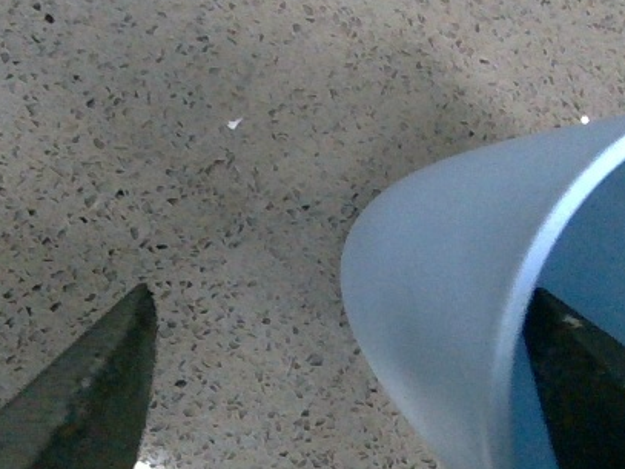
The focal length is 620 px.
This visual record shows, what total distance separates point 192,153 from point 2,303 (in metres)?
0.061

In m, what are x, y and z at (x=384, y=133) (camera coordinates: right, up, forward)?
(0.022, 0.031, 0.186)

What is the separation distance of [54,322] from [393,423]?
0.099m

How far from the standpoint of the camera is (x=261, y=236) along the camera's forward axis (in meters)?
0.171

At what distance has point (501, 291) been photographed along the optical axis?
0.277 ft

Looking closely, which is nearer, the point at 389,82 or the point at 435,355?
the point at 435,355

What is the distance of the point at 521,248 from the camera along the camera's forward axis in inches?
3.24

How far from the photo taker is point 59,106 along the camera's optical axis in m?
0.153

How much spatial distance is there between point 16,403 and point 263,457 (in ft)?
0.355

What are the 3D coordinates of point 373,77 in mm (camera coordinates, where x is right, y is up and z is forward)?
(19, 48, 186)

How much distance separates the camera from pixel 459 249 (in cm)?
9.8

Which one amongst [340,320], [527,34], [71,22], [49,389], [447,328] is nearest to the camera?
[49,389]

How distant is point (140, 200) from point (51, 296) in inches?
1.28

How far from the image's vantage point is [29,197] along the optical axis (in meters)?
0.149

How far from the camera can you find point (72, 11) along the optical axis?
0.155 metres

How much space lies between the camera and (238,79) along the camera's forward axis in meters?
0.170

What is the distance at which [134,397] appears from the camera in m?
0.090

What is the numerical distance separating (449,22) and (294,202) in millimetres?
80

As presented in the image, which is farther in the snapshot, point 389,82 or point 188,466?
point 389,82

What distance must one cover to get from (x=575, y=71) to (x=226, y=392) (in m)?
0.159

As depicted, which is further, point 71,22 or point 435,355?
point 71,22

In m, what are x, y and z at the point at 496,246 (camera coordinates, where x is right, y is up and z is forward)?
(0.026, -0.002, 0.088)

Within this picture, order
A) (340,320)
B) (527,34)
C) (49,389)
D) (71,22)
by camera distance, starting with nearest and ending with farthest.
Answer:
(49,389), (71,22), (340,320), (527,34)
